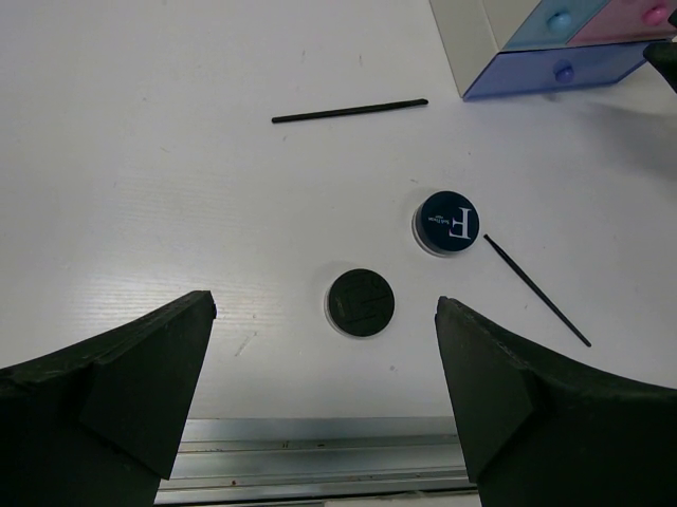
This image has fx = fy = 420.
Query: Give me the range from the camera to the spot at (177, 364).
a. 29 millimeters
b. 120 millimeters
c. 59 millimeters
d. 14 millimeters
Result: b. 120 millimeters
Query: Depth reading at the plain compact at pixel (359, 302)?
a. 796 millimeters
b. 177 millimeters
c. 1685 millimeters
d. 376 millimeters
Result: d. 376 millimeters
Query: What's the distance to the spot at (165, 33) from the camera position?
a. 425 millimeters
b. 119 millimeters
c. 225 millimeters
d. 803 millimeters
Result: a. 425 millimeters
